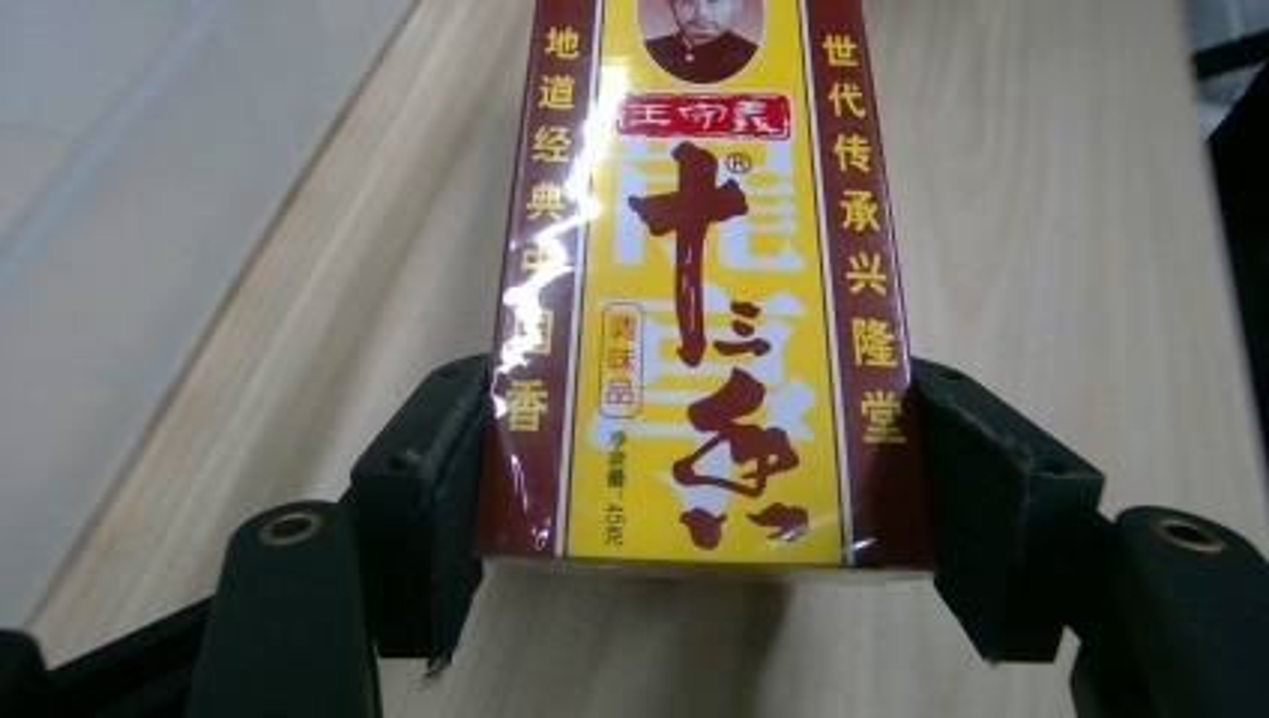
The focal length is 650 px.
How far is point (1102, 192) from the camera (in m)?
0.17
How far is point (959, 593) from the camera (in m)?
0.07
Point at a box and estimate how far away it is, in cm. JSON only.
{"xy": [701, 441], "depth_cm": 7.6}
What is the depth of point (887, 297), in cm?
8.3
